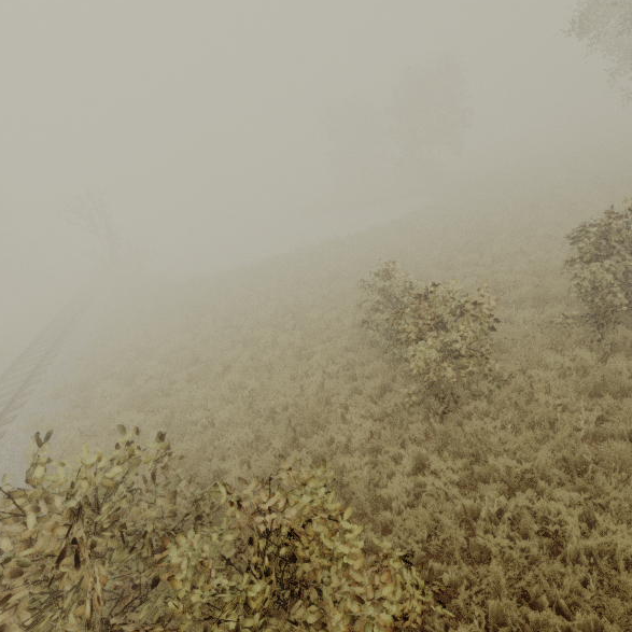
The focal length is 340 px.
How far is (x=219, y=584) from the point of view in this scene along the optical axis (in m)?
3.15

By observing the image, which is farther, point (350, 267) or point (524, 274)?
point (350, 267)

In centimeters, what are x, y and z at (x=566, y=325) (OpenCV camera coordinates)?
(594, 22, 807)

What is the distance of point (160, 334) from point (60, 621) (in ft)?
46.5

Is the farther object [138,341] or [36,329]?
[36,329]

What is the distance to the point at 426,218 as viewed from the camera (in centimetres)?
2276

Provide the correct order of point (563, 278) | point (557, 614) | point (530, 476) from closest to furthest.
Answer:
point (557, 614), point (530, 476), point (563, 278)

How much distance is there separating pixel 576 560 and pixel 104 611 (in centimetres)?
593

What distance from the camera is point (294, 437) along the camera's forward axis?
26.9 ft

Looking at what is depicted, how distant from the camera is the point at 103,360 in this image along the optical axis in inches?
577

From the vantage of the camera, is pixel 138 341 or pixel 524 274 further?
pixel 138 341

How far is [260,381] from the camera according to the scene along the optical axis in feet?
33.2

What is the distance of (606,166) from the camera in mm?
22163

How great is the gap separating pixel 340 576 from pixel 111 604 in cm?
480

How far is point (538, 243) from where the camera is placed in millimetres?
12996

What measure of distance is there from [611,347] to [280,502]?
8034 millimetres

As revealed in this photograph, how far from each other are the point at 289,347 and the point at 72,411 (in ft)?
23.6

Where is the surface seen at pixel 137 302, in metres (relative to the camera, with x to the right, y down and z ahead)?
(-12.27, -1.00, 23.83)

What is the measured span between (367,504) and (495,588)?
195cm

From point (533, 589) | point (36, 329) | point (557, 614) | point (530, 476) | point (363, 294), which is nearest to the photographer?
point (533, 589)

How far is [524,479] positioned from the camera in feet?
18.2
